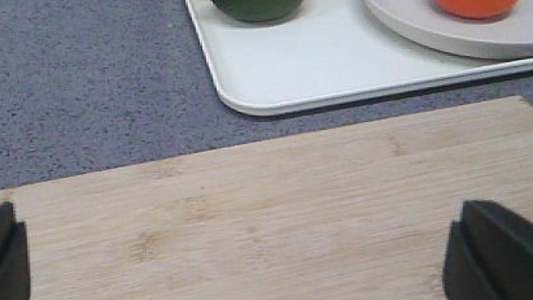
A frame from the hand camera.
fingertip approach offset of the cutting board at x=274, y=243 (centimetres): 17.0
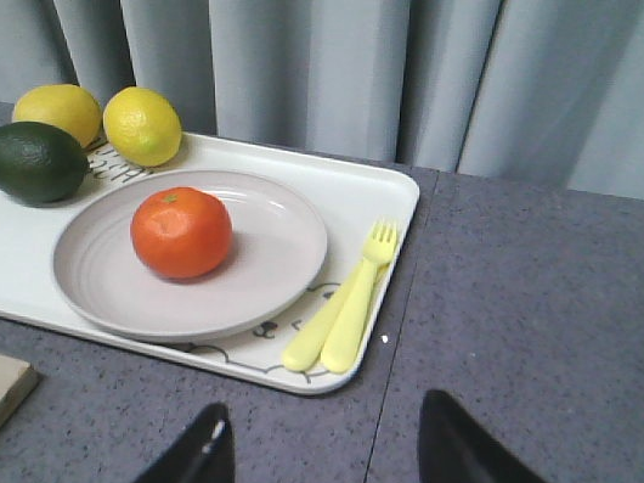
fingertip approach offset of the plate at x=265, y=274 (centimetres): 32.7
